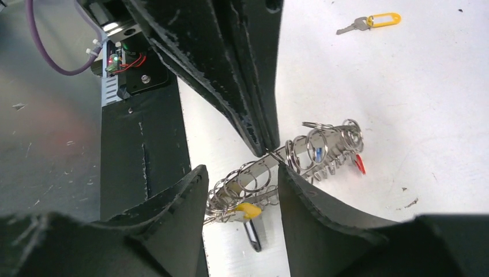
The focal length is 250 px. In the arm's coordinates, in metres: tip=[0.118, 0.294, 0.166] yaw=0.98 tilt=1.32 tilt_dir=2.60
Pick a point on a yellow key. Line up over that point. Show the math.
Yellow key: pixel (386, 19)
Spot straight below the gripper: (265, 210)
Gap right in the picture ~ 0.190 m
Gap up in the picture ~ 0.272 m
Picture right, in the arm's axes = (cos(yaw), sin(yaw)) = (cos(0.98), sin(0.98)) = (0.557, 0.830)
Picture up, in the arm's axes = (-sin(yaw), cos(yaw)) = (-0.830, 0.557)
Move = gap right * picture right + gap up * picture up = 0.190 * (0.557, 0.830) + 0.272 * (-0.830, 0.557) = (-0.120, 0.309) m
Target = tip + move = (0.118, 0.294) + (-0.120, 0.309) = (-0.002, 0.603) m
Length of the move = sqrt((-0.120)**2 + 0.309**2) = 0.331 m
Lined up before the move (within 0.02 m)? 0.331 >= 0.02, so no
